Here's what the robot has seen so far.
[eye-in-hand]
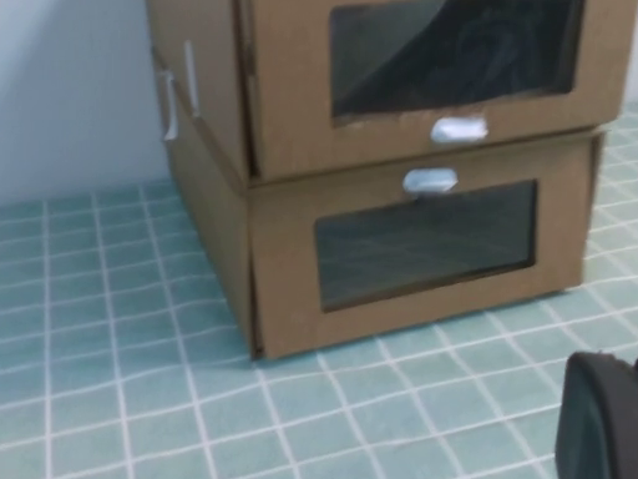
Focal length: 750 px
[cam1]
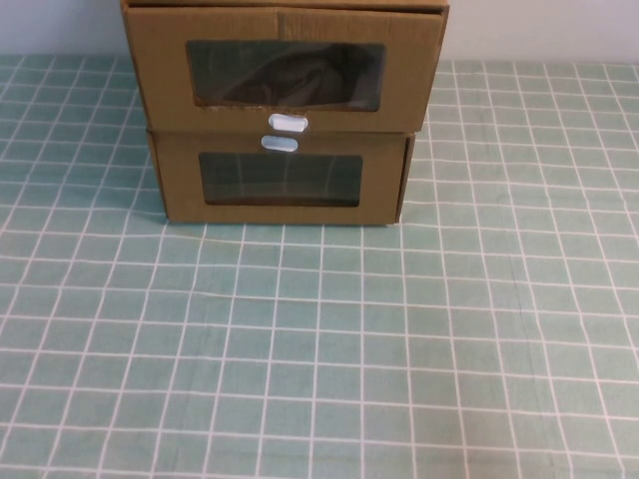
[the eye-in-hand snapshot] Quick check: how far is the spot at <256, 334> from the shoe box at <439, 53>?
23.1 centimetres
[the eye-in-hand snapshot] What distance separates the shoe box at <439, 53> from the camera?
46.9 centimetres
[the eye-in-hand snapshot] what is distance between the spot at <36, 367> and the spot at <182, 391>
11.2 centimetres
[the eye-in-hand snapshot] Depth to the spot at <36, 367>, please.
54.8 centimetres
